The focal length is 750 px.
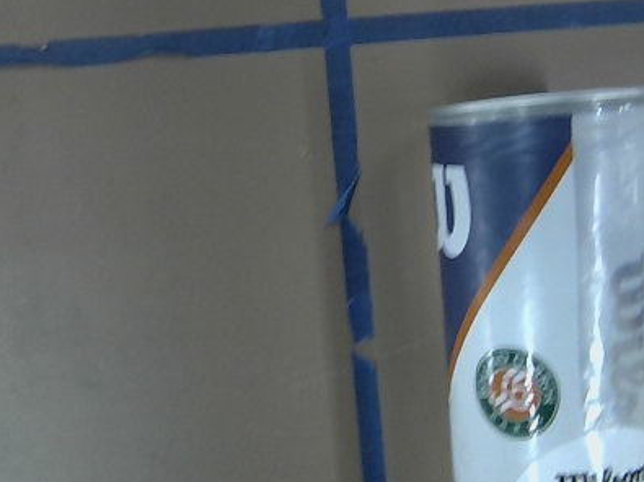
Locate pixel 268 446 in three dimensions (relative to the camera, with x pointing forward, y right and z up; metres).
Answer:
(0.305, -0.022, -0.084)

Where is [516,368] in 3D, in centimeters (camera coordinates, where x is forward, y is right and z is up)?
(24.2, 6.3, -4.2)

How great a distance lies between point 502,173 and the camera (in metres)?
0.234

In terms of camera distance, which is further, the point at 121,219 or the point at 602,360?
the point at 121,219

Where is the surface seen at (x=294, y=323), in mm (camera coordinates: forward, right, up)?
(299, -11, -33)

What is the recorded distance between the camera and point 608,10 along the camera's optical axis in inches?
11.60

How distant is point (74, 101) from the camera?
0.919 ft

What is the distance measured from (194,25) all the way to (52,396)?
152 mm

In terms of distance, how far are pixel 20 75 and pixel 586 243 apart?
0.676 feet

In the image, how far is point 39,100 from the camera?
279 mm

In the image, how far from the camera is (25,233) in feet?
0.934

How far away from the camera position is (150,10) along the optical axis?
0.914 ft

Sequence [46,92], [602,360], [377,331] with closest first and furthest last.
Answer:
[602,360] < [46,92] < [377,331]

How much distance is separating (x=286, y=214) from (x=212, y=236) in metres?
0.030

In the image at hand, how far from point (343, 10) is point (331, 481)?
0.188 metres

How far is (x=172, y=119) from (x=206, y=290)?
0.066 meters

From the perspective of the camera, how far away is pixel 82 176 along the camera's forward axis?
0.931 feet

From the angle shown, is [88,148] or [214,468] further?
[214,468]

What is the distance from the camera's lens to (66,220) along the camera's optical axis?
285mm

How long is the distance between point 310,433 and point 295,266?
2.74 inches

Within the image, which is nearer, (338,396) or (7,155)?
(7,155)

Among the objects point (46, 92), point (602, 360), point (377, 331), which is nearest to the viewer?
point (602, 360)

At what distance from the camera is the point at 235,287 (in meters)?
0.295
